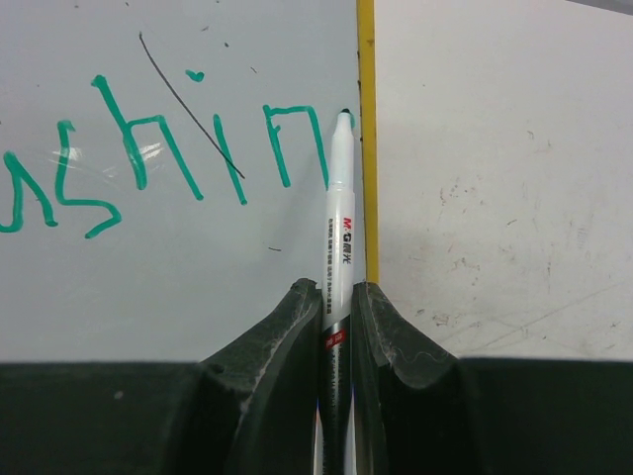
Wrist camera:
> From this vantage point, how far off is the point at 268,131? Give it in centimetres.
14.7 centimetres
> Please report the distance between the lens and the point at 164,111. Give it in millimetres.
140 millimetres
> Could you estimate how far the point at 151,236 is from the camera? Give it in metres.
0.166 metres
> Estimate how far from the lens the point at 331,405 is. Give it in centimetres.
11.7 centimetres
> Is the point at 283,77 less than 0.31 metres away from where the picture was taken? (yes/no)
yes
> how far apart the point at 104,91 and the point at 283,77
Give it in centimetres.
5.5 centimetres
